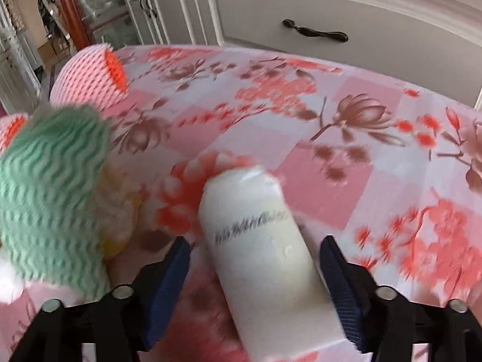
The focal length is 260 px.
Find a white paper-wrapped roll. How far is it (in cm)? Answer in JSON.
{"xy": [282, 309], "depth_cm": 9.5}
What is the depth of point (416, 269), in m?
0.11
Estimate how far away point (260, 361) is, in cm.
9.1
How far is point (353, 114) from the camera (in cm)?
19.6
